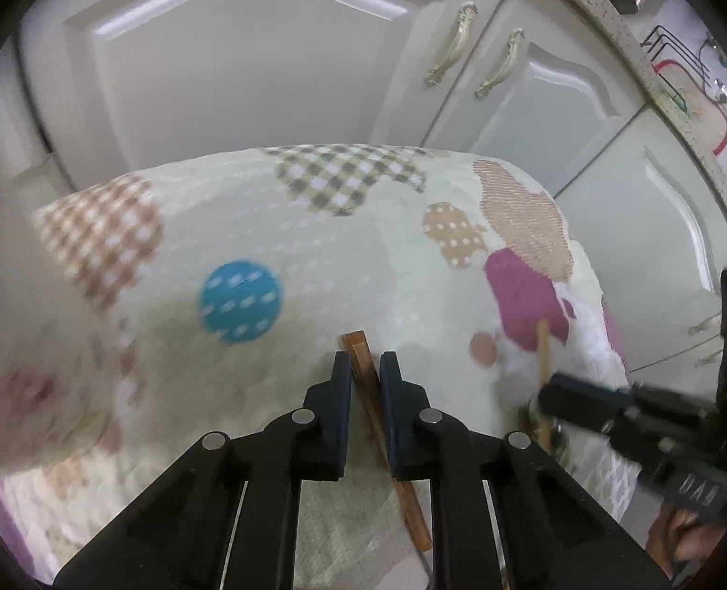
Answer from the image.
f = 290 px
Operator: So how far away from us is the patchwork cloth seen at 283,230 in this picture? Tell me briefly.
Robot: It's about 14.8 cm away.
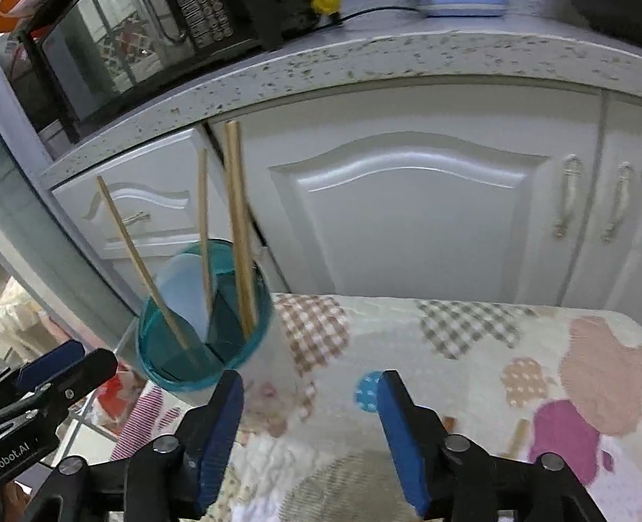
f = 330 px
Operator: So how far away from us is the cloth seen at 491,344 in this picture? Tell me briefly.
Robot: It's about 28.2 cm away.
